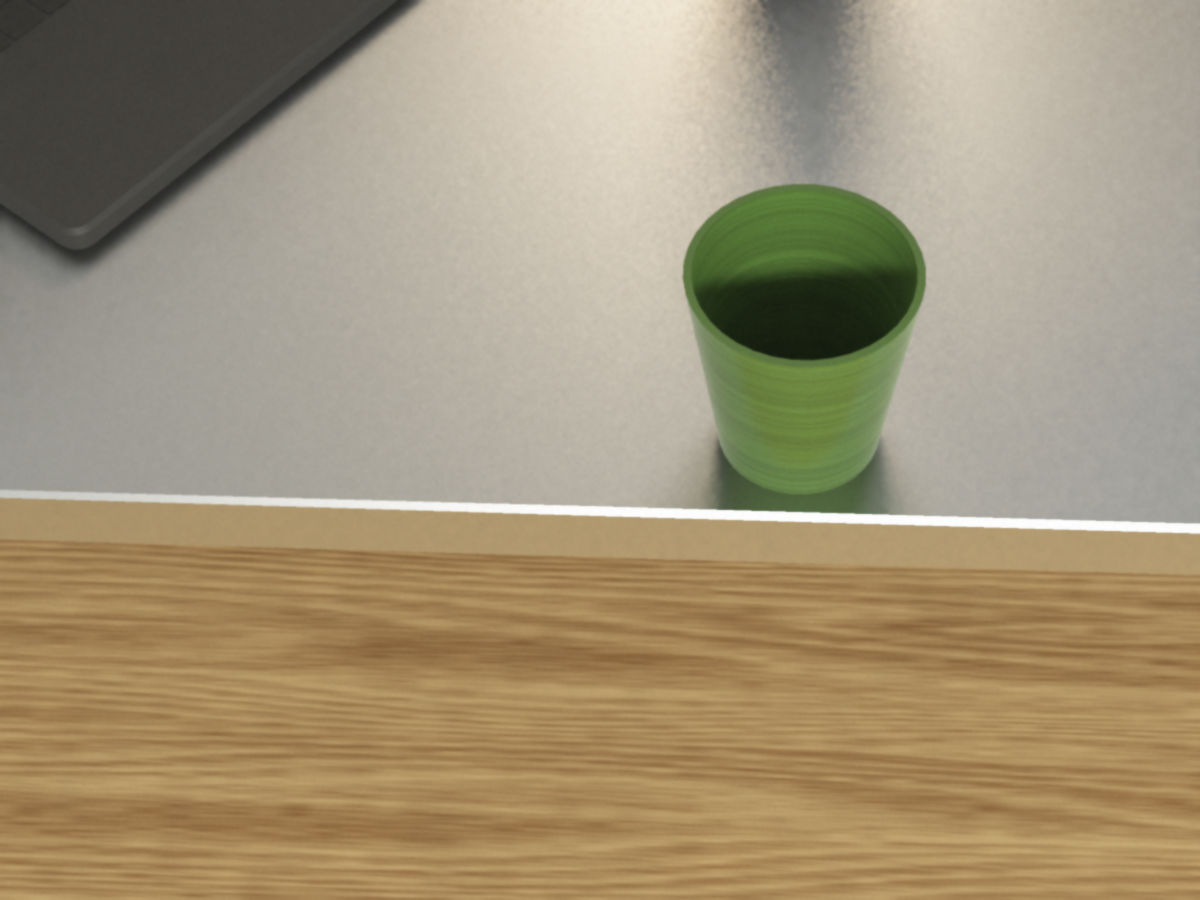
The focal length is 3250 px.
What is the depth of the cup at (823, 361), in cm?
118.8
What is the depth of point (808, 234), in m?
1.168
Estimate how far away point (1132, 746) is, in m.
2.140
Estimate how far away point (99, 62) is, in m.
1.309
